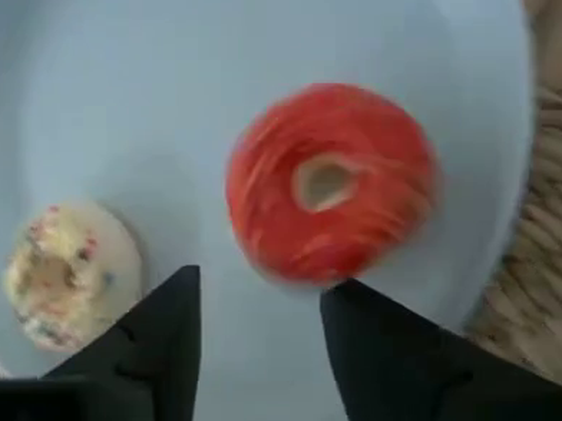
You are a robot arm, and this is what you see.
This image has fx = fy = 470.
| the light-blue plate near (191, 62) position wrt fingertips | 2.1 centimetres to the left; 4.8 centimetres up; 5.9 centimetres forward |
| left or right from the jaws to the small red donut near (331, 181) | Right |
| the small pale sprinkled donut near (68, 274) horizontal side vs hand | Left |
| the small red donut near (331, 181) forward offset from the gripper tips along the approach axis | 1.2 centimetres |
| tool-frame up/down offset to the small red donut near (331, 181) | 2.3 centimetres up |
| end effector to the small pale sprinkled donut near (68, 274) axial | 3.3 centimetres |
